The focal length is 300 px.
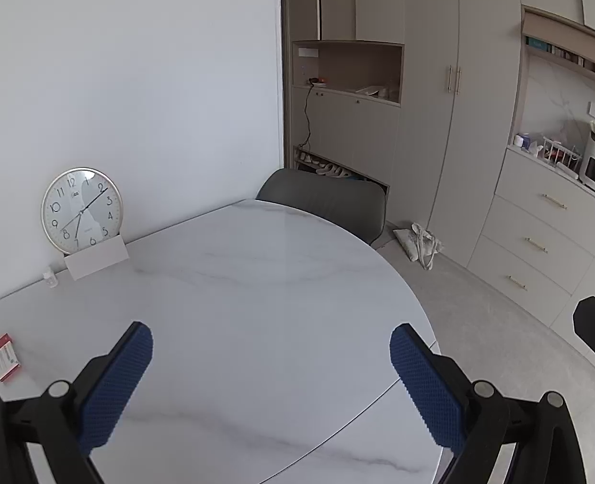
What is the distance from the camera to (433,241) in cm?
196.2

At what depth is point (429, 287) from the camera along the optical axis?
5.816ft

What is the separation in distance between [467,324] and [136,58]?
1.98 m

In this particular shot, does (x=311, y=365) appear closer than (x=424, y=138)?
Yes

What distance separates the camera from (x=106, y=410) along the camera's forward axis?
0.219 ft

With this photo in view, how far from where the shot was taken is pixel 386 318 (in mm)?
634

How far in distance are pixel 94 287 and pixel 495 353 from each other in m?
1.89

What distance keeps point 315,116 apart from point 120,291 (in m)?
2.32

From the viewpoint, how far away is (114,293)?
65.7cm

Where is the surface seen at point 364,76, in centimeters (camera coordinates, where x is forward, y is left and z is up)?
(216.8, -59.0, 139.0)

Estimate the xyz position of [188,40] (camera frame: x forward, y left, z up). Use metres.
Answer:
(0.664, 0.298, 0.588)

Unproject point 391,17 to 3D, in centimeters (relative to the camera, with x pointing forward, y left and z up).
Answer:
(150.2, -67.5, 150.6)

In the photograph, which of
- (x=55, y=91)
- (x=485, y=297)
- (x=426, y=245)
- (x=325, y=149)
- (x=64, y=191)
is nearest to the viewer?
(x=55, y=91)

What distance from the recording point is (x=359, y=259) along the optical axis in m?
0.80

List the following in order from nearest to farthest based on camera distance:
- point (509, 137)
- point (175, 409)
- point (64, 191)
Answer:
point (175, 409) < point (64, 191) < point (509, 137)

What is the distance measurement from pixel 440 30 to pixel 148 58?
1.68 metres

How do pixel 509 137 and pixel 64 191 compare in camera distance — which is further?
pixel 509 137

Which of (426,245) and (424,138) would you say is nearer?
(424,138)

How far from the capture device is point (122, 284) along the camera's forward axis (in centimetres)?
68.8

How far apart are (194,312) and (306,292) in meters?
0.27

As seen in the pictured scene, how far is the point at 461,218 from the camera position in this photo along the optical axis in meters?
1.77

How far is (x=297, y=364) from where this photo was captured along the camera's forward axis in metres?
0.54

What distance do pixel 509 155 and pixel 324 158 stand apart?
1663 mm
